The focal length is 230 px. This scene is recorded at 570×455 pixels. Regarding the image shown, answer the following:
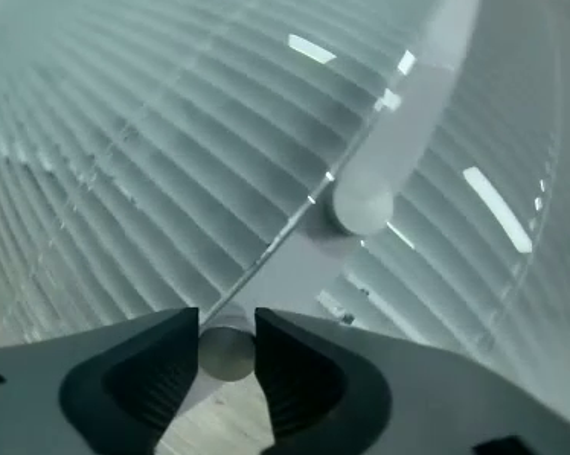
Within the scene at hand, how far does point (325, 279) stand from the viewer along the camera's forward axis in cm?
13.0

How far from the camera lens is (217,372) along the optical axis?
10.9 cm

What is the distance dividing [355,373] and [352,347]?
0.045 ft

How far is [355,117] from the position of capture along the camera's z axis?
0.503ft

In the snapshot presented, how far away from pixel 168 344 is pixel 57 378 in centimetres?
4.6

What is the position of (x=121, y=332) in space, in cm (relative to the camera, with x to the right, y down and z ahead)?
(-5.8, 4.2, 6.9)

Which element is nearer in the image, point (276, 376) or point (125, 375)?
point (125, 375)

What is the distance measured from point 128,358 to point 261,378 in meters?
0.074

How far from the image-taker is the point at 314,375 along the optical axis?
0.252ft

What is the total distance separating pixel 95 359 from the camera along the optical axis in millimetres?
49

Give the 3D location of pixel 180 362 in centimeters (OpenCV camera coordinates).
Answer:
(-4.4, 6.4, 9.2)

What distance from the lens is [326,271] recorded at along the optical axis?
12.6 cm

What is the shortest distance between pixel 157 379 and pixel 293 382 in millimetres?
54

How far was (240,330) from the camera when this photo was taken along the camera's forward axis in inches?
4.30

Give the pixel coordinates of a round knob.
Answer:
[361, 207]

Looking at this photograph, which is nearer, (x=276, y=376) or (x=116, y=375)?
(x=116, y=375)

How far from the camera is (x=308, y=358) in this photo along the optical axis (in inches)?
3.14
